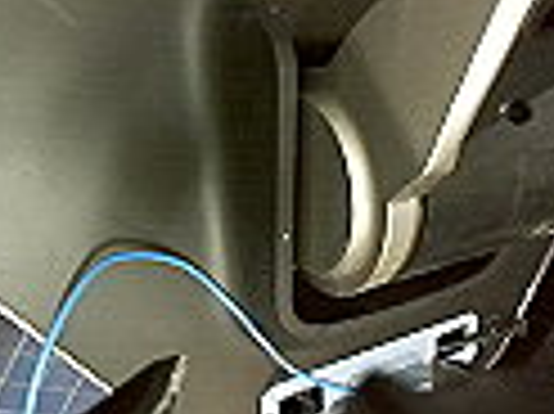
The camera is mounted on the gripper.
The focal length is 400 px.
**Say whether point <475, 24> sits closer to the lens than point <407, 177> does. Return a boolean.**
True

**Say whether point <551, 105> sits closer to the lens than point <141, 87> does. Return a boolean.**
True

**Say whether point <317, 384> sits closer to the lens than point <159, 191> does. Return a boolean.**
False

**Depth estimate for point <380, 96>, please. (Unit: centimetres) Roughly is fine.**
Around 18 cm.

**Using depth, how far is point <551, 105> from point <317, 384> (centimetres)? Roughly is fine.**
Around 25 cm.

